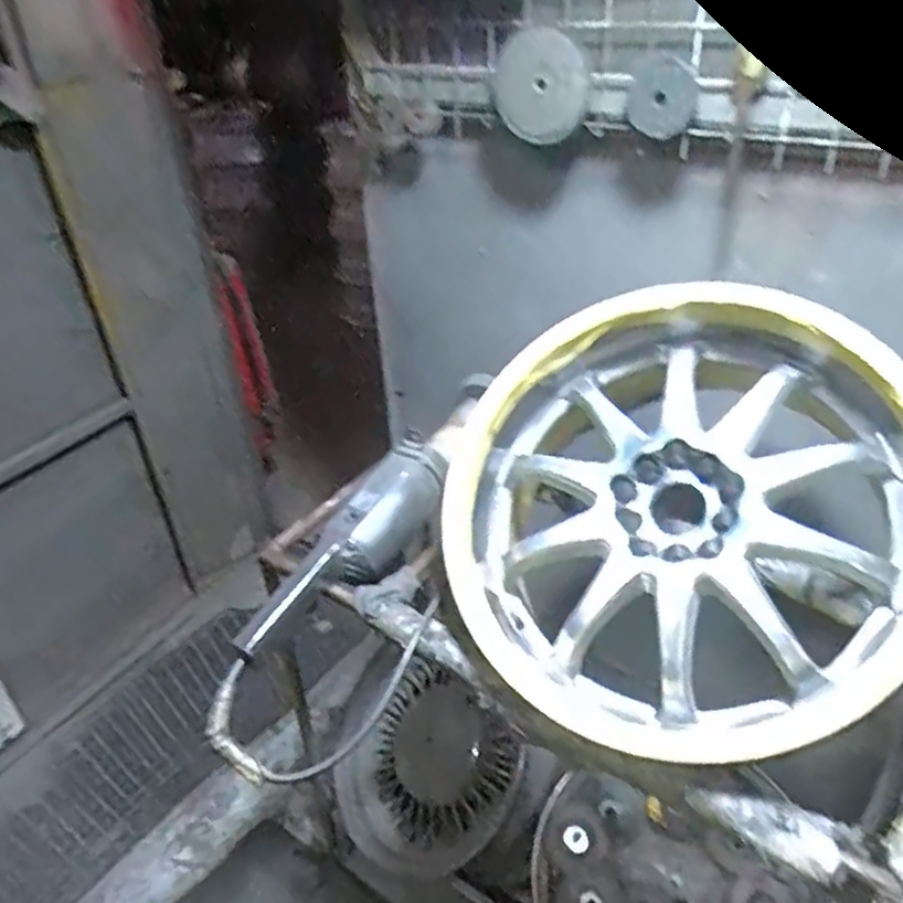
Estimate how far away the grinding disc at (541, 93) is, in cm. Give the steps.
Opposite edges: (541, 26), (541, 146)
Real size ≈ 15.5 cm
Size in the image = 146 − 26 = 120 px
Focal length ≈ 740 px
Depth = focal length × real size / size in the image = 740 × 15.5 / 120 = 95.6 cm
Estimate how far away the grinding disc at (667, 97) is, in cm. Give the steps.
Opposite edges: (661, 53), (661, 141)
Real size ≈ 10.5 cm
Size in the image = 141 − 53 = 88 px
Depth = focal length × real size / size in the image = 740 × 10.5 / 88 = 88.3 cm
